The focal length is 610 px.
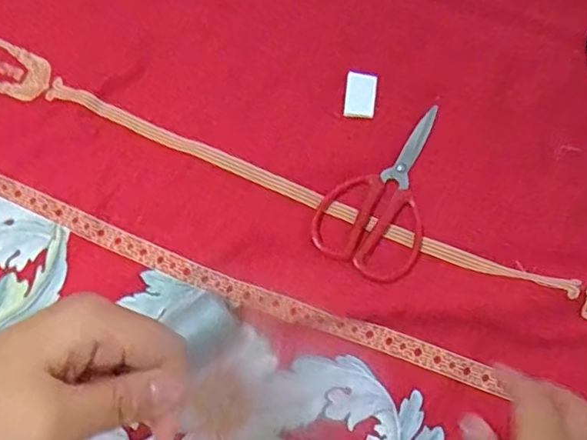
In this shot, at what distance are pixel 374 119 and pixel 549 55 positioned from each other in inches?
5.82

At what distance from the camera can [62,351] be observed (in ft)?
0.82

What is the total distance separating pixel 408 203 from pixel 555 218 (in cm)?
11.6

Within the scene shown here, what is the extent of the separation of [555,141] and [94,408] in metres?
0.38

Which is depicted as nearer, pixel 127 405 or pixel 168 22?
pixel 127 405

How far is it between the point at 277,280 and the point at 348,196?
84 millimetres

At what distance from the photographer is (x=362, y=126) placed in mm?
480

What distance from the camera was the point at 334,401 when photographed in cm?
43.0

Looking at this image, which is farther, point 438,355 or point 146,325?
point 438,355

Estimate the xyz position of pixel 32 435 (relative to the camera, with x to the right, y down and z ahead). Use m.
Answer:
(-0.101, 0.084, 0.239)

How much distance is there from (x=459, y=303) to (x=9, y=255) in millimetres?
335

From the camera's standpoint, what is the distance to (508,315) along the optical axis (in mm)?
429

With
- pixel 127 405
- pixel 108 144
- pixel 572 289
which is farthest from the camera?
pixel 108 144

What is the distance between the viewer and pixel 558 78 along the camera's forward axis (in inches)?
18.75

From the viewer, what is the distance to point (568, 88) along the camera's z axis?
474 millimetres

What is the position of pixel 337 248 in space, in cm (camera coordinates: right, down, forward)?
(3.3, 2.2, 45.7)

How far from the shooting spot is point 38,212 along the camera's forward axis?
46.9 cm

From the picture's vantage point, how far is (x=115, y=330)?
0.26 meters

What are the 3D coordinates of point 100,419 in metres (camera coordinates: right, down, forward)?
(-0.078, 0.081, 0.249)

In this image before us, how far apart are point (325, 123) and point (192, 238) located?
13.7 centimetres

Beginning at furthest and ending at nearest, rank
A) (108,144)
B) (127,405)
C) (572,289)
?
(108,144)
(572,289)
(127,405)

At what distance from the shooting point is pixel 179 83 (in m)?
0.50
